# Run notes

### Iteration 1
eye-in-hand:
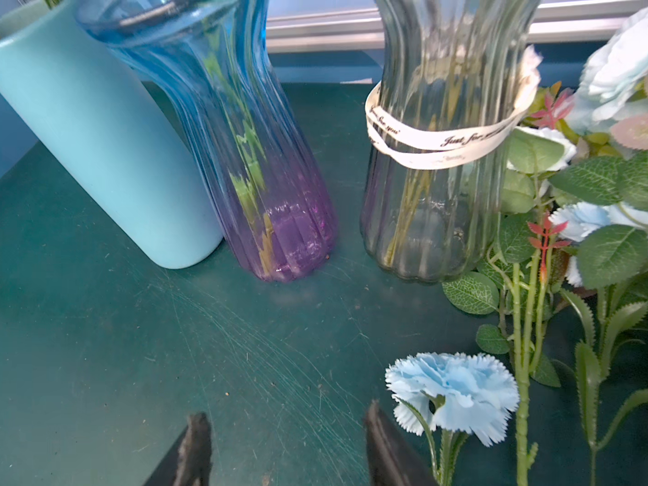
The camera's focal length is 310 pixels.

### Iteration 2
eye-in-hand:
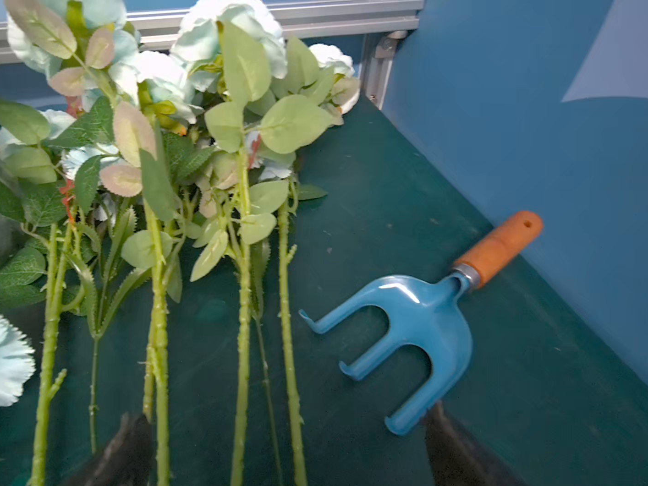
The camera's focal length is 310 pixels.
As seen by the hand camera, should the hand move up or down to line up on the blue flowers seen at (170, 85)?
Up
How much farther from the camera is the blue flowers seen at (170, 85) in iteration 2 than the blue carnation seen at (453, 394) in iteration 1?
56 mm
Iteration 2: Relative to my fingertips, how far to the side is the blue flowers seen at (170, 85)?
86 mm left
